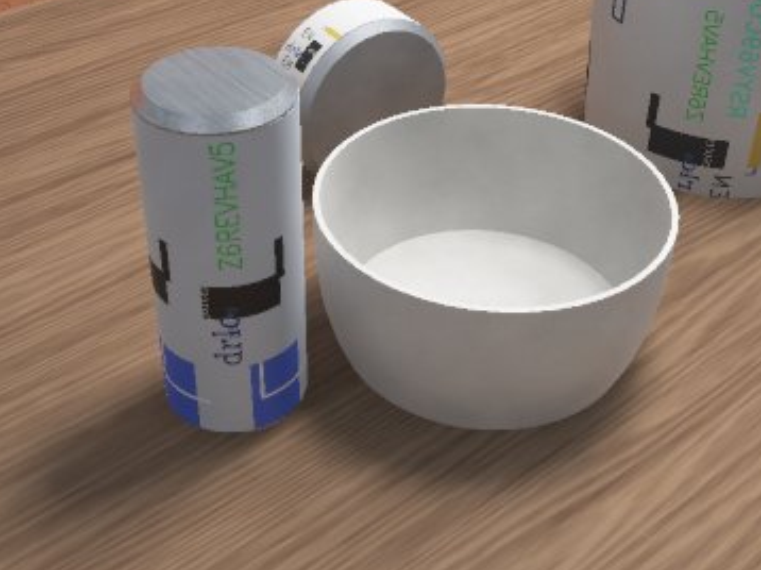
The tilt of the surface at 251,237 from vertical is 0°.
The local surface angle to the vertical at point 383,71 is 0°.
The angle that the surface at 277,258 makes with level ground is 90°.
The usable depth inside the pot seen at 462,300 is 2 in.
